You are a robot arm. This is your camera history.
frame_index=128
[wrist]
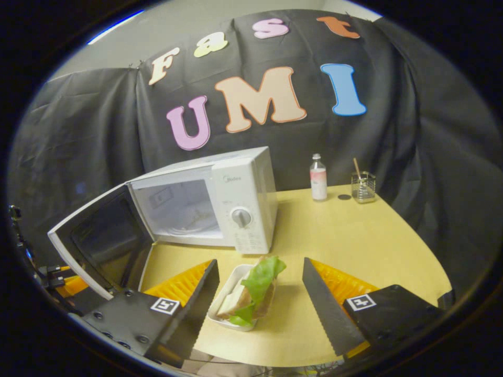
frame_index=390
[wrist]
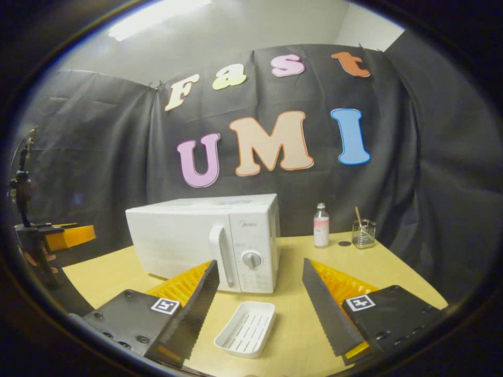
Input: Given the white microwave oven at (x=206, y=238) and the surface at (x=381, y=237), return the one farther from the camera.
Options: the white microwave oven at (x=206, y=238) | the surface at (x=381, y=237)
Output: the surface at (x=381, y=237)
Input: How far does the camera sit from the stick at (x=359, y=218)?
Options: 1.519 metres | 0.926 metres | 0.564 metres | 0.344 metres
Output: 0.564 metres
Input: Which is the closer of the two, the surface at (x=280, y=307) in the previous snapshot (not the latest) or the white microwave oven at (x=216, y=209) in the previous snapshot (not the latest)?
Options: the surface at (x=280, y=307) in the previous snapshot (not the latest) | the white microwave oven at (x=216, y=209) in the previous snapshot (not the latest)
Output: the surface at (x=280, y=307) in the previous snapshot (not the latest)
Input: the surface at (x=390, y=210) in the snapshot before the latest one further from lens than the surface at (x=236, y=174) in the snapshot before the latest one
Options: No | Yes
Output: Yes
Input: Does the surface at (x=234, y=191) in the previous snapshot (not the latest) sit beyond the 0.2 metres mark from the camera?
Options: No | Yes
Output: Yes
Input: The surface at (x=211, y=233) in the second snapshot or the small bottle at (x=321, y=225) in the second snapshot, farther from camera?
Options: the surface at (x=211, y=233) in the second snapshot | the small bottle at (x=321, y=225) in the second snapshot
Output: the small bottle at (x=321, y=225) in the second snapshot
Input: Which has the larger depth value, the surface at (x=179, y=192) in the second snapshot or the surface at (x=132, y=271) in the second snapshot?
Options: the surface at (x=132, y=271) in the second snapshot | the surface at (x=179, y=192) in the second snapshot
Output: the surface at (x=179, y=192) in the second snapshot
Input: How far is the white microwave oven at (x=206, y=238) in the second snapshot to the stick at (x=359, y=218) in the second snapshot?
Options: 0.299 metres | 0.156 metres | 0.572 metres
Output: 0.572 metres
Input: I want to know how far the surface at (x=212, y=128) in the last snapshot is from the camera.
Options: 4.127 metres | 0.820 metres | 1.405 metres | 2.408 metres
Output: 0.820 metres
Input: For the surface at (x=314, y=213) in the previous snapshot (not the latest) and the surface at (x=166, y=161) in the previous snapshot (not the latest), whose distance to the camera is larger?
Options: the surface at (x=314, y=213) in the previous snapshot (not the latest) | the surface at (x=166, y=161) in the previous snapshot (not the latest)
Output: the surface at (x=166, y=161) in the previous snapshot (not the latest)
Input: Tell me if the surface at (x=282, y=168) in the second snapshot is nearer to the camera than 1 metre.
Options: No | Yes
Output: Yes
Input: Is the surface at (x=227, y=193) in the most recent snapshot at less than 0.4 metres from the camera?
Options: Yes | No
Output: No
